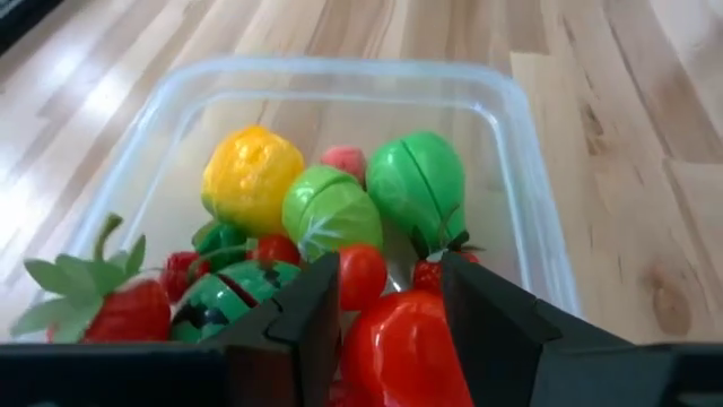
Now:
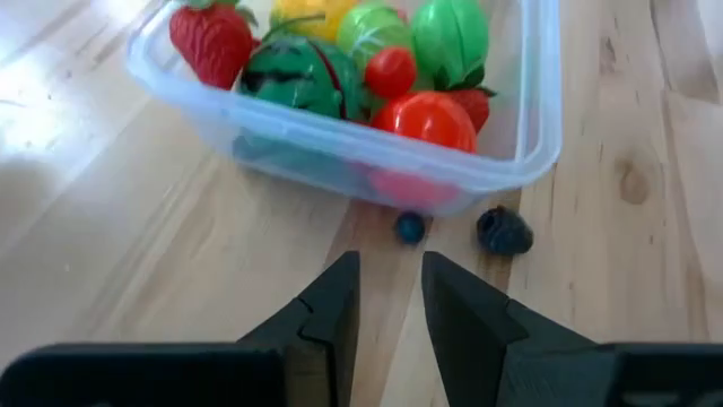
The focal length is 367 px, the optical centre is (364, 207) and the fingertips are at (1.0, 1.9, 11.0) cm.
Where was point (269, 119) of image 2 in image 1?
out of view
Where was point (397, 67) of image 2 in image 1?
[364, 271]
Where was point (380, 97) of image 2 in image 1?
[349, 312]
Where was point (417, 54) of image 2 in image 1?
[383, 213]
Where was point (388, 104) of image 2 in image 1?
[360, 324]
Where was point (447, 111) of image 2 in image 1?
[434, 316]
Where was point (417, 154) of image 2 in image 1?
out of view
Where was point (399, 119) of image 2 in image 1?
[378, 348]
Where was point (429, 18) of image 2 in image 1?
[389, 170]
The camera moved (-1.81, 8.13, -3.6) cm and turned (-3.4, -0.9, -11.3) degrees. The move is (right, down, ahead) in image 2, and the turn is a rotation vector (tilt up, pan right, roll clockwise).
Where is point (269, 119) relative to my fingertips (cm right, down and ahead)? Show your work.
In image 1: out of view, so can't triangulate
Depth by eye ≈ 13.3 cm
Right of the camera = (x - centre x) · depth / focal length = (269 - 364) · 13.3 / 367 = -3.4 cm
Down from the camera = (y - centre y) · depth / focal length = (119 - 207) · 13.3 / 367 = -3.2 cm
Offset = (right, down, depth) - fingertips = (-3.4, -3.2, 13.3) - (1.0, 1.9, 11.0) = (-4.4, -5.1, 2.3) cm
Is that point where the fingertips would close? no
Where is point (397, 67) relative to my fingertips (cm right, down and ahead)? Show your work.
In image 1: (364, 271)
Lens distortion: small
Without the rotation = (364, 271) rotated by (3.4, 0.9, 11.3) degrees = (359, 248)
Parallax in y = 248 - 67 = 181 px
Pixels from centre = 248 - 207 = 41 px
Depth = (focal length · move down - pixels from centre · move ahead) / parallax = (367 · 8.13 - 41 · (-3.6)) / 181 = (2983.71 - (-147.6)) / 181 = 3131.31 / 181 = 17.3 cm
Right of the camera = (x - centre x) · depth / focal length = (397 - 364) · 17.3 / 367 = 1.6 cm
Down from the camera = (y - centre y) · depth / focal length = (67 - 207) · 17.3 / 367 = -6.6 cm
Offset = (right, down, depth) - fingertips = (1.6, -6.6, 17.3) - (1.0, 1.9, 11.0) = (0.6, -8.5, 6.3) cm
Is that point where the fingertips would close? no
